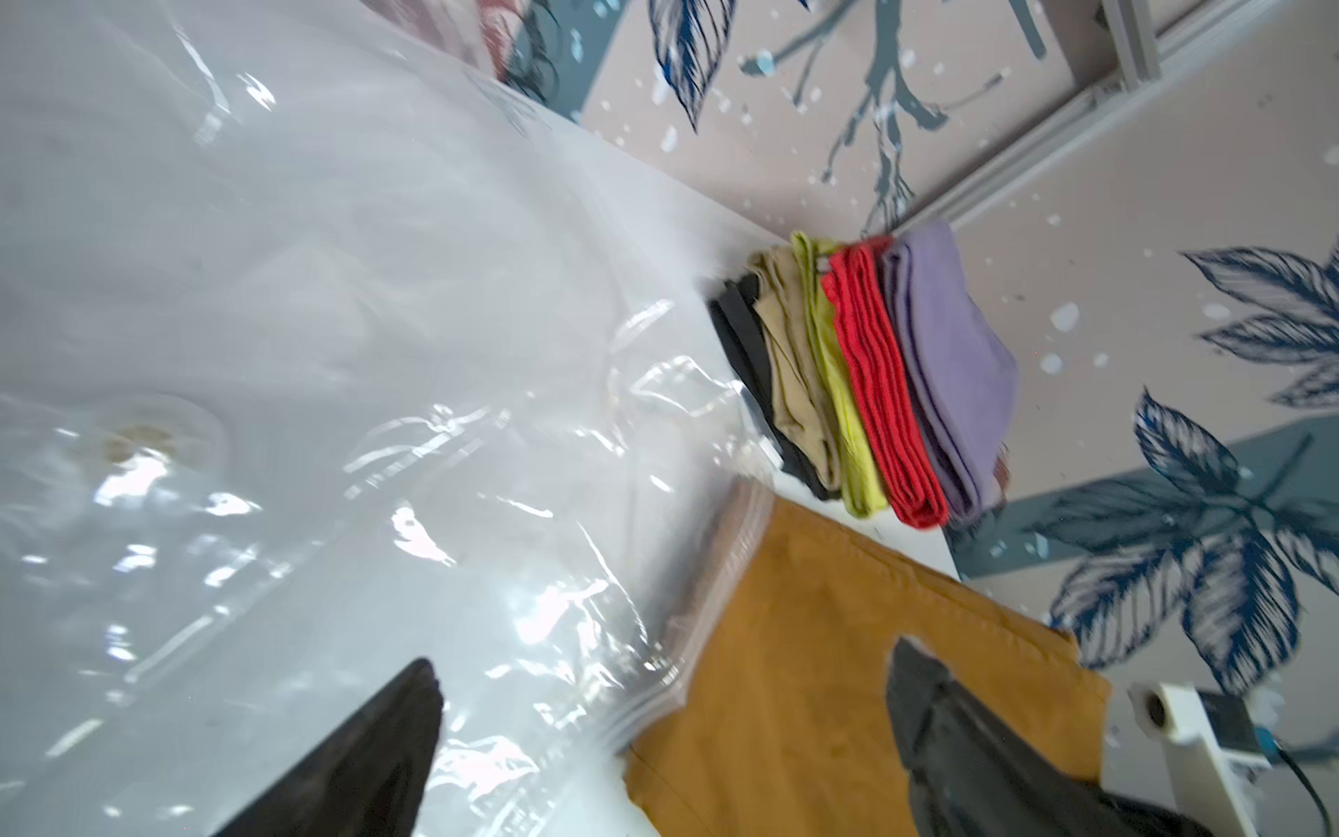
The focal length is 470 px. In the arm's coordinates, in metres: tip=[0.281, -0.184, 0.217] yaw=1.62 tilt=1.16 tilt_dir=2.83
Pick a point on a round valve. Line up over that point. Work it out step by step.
Round valve: at (140, 441)
Where the gripper would land: (407, 704)
Offset right in the picture: about -0.136 m
Offset up in the picture: about 0.092 m
Picture right, in the arm's axes = (cos(yaw), sin(yaw)) = (cos(1.62), sin(1.62)) = (-0.049, 0.999)
Picture up, in the arm's axes = (-sin(yaw), cos(yaw)) = (-0.999, -0.049)
Move = offset right * picture right + offset up * picture up = -0.136 * (-0.049, 0.999) + 0.092 * (-0.999, -0.049) = (-0.085, -0.140) m
Goal = tip + move = (0.281, -0.184) + (-0.085, -0.140) = (0.196, -0.324) m
Length of the move = sqrt((-0.085)^2 + (-0.140)^2) = 0.164 m
Lined up already (within 0.02 m)? 0.164 >= 0.02, so no
